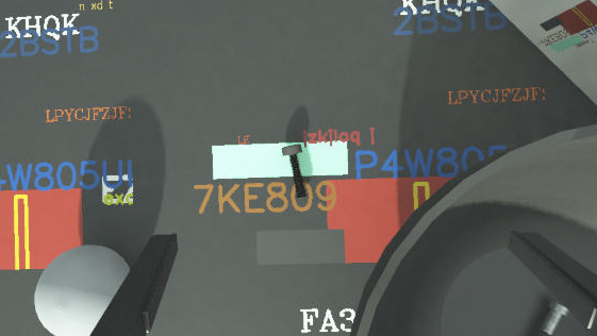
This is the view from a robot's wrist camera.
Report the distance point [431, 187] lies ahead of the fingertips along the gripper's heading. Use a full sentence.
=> The along-axis distance from the fingertips to point [431, 187] works out to 2.5 inches.
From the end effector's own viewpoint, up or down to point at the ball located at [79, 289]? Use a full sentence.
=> In the wrist camera frame, the gripper points at the ball located at [79, 289] by going down.
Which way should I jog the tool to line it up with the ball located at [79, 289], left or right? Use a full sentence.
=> For alignment with the ball located at [79, 289], the direction of travel is left.
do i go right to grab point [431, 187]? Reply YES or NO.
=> YES
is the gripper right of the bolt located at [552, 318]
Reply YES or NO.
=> NO
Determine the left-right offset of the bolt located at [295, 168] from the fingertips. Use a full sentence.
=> To line the gripper up with the bolt located at [295, 168], it needs to move 0.4 inches left.
